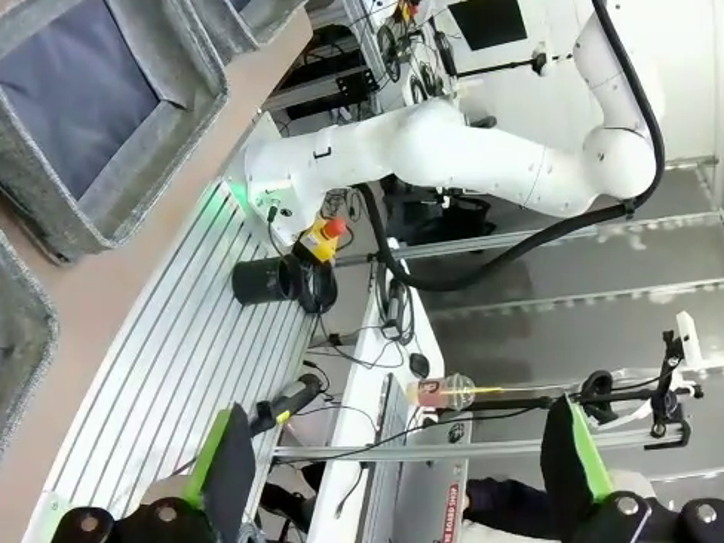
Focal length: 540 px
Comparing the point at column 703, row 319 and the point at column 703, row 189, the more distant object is the point at column 703, row 189.
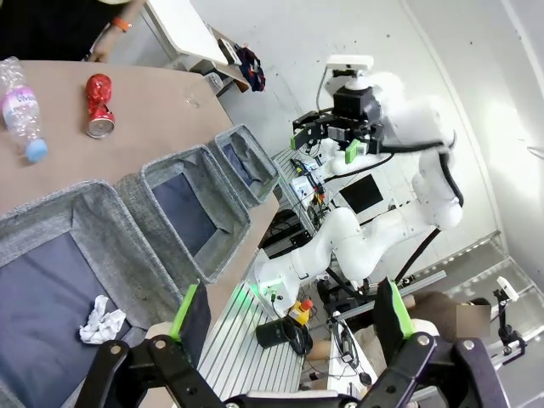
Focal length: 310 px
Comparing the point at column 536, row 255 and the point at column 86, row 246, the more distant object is the point at column 536, row 255.
